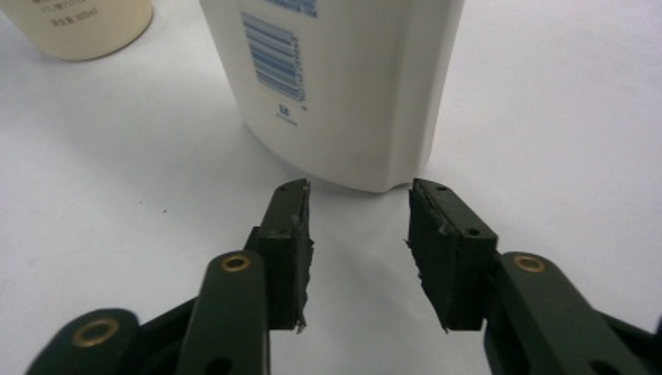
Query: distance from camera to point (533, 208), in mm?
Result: 149 millimeters.
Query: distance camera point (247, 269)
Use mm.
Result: 67 millimeters.
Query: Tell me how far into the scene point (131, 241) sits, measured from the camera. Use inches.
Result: 5.9 inches.
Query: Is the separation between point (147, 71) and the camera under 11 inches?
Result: Yes.
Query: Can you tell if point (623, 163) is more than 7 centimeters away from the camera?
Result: Yes.
